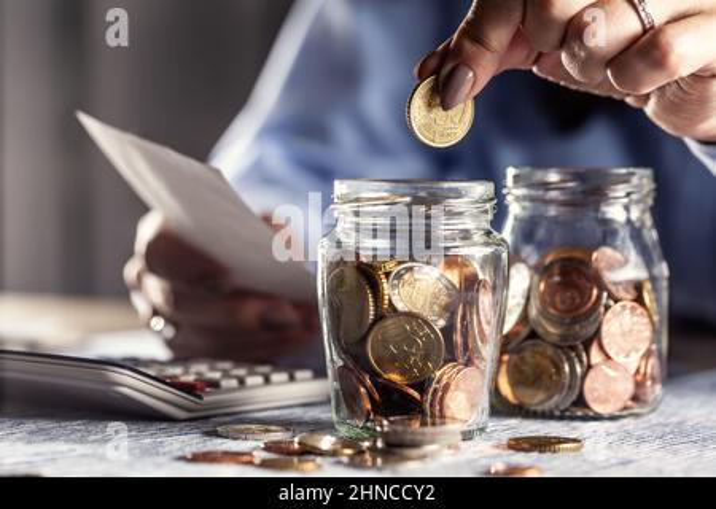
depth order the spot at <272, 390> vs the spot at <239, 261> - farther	The spot at <239, 261>
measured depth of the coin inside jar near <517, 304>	63.4 cm
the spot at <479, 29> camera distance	61.0 cm
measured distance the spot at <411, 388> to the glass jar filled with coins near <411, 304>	2.6 cm
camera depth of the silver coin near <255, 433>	57.8 cm
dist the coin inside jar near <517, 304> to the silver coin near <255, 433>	10.9 cm
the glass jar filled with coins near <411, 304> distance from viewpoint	57.2 cm
